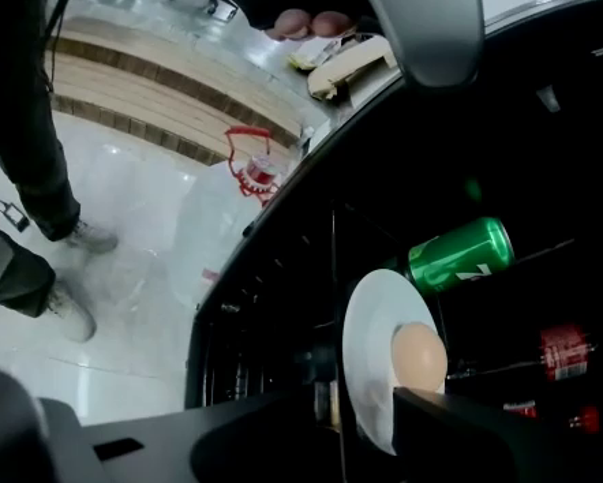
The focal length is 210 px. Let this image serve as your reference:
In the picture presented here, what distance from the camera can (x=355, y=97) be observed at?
1.372 meters

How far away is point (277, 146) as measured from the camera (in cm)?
115.4

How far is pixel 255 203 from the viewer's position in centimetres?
41.3

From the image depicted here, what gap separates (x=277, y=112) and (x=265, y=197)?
0.940 meters

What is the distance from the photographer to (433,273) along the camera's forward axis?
0.610 ft

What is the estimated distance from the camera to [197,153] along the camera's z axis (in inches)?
32.58

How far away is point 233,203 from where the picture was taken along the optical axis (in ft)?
1.388

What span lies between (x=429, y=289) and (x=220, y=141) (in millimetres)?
966

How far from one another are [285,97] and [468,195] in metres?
1.326

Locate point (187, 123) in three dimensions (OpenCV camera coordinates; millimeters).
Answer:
(-472, -486, 797)

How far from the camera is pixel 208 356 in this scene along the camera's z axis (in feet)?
1.505

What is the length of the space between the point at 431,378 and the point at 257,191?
0.403 m

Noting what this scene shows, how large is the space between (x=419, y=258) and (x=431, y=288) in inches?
1.45

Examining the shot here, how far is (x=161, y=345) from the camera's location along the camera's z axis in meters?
0.490

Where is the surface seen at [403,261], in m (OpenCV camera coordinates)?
(0.114, 0.020, 0.214)

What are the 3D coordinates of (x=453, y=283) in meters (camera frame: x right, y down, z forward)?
(0.159, 0.039, 0.176)

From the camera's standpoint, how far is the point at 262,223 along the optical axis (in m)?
0.218

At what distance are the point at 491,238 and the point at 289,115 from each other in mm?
1302
